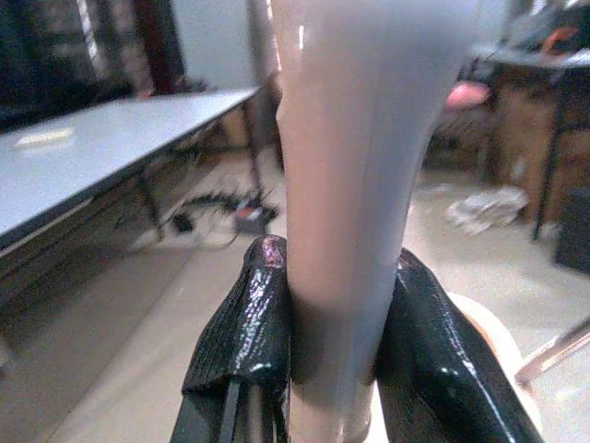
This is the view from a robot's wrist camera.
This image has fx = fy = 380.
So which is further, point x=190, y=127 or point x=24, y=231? point x=190, y=127
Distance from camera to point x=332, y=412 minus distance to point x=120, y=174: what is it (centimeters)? -63.8
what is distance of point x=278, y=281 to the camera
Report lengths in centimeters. 7.0
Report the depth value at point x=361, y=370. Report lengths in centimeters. 7.7
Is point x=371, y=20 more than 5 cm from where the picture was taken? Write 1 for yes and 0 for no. 1
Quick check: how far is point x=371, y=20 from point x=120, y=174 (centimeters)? 75.5
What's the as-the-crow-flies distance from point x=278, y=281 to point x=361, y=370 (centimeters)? 2.7
